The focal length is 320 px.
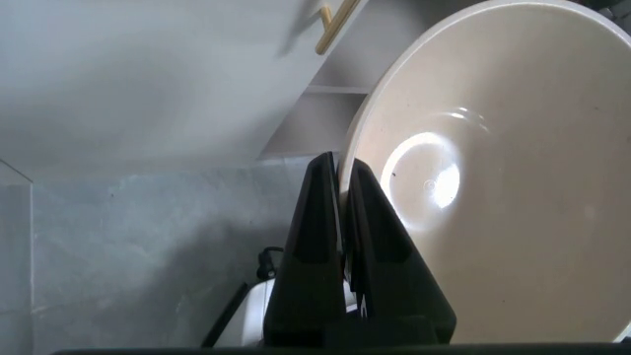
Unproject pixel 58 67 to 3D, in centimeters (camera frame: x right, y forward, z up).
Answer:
(-23.8, 29.5, 10.8)

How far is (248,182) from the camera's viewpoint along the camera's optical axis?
0.84 metres

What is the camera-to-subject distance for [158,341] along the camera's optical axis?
2.216 ft

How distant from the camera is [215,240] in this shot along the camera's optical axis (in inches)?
30.40

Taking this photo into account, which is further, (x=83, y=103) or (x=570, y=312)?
(x=83, y=103)

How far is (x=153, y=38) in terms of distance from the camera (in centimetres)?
28.6

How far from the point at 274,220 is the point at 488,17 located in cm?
76.7

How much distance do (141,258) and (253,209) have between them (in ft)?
0.91

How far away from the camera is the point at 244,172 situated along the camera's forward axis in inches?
33.36

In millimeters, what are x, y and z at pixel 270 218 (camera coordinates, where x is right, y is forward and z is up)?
(-114, 843, -93)

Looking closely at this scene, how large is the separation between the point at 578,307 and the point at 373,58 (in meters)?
0.50

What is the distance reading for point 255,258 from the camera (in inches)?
31.52

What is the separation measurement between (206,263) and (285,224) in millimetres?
220

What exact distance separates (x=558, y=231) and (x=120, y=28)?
13.34 inches

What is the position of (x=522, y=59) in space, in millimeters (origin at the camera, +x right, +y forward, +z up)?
(91, 139, 54)

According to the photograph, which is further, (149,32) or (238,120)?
(238,120)

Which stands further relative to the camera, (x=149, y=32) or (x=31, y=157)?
(x=31, y=157)

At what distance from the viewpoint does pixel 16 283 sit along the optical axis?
0.56m

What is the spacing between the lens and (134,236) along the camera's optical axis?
0.70m

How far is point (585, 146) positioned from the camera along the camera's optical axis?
0.486 feet

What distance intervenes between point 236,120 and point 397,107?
40.1 centimetres

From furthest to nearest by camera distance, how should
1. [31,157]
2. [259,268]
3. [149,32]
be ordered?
[259,268] > [31,157] > [149,32]

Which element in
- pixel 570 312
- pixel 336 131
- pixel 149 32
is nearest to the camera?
pixel 570 312
